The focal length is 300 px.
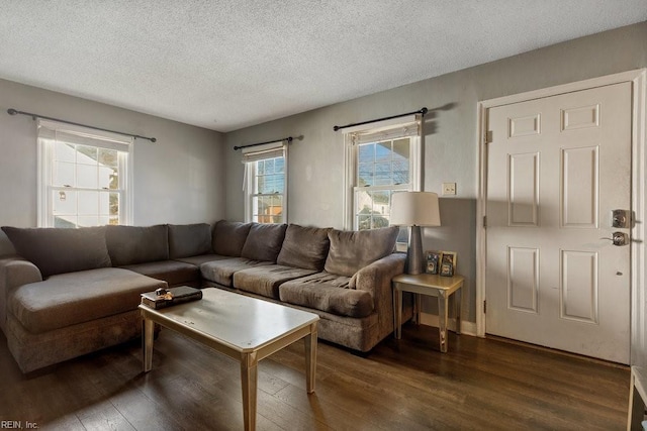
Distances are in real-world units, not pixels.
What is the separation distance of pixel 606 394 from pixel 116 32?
397 centimetres

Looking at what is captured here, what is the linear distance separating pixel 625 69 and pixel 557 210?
3.45 feet

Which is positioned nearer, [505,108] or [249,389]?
[249,389]

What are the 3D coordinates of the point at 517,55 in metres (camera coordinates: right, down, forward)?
(1.59, -1.32, 2.44)

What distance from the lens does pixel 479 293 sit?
8.51 feet

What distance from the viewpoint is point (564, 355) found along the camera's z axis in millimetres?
2232

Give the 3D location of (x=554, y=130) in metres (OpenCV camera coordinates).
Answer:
(1.79, -0.66, 2.30)

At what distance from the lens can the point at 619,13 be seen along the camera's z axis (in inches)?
75.9

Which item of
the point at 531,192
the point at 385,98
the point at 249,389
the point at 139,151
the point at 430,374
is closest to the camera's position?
the point at 249,389

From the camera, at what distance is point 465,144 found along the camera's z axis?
8.79 feet

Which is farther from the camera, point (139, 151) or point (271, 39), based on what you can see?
point (139, 151)

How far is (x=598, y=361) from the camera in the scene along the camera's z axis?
6.98 feet

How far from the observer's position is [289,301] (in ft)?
8.53

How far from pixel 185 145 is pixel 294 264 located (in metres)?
2.51

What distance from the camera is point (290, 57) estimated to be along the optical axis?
2.45 meters

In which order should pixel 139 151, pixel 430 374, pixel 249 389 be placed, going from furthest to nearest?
pixel 139 151 > pixel 430 374 > pixel 249 389

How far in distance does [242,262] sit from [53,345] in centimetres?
180

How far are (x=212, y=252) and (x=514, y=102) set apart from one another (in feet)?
13.1

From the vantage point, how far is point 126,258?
11.2 feet

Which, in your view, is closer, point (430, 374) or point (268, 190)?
point (430, 374)

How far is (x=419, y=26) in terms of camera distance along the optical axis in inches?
81.4

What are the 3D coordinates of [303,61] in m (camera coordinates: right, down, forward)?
(-0.17, -1.32, 2.52)

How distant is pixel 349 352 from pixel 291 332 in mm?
896
